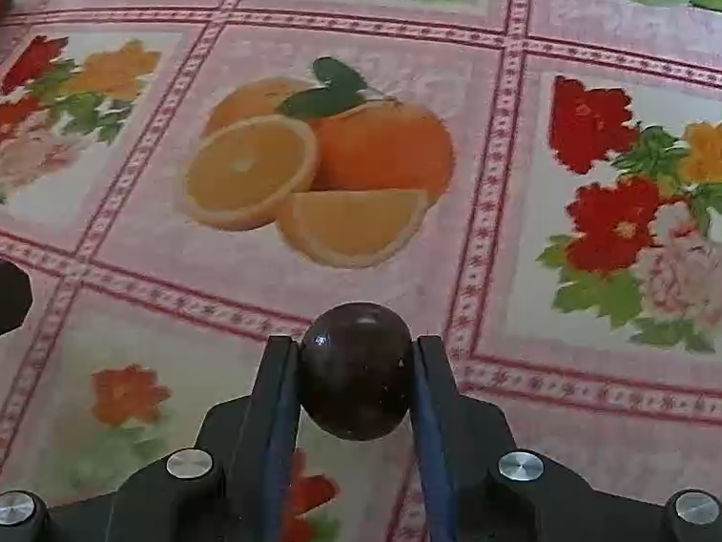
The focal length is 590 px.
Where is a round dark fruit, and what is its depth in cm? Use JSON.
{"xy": [357, 371], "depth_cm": 10.9}
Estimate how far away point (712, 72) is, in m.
0.186
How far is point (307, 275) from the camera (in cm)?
16.6
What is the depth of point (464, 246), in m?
0.165
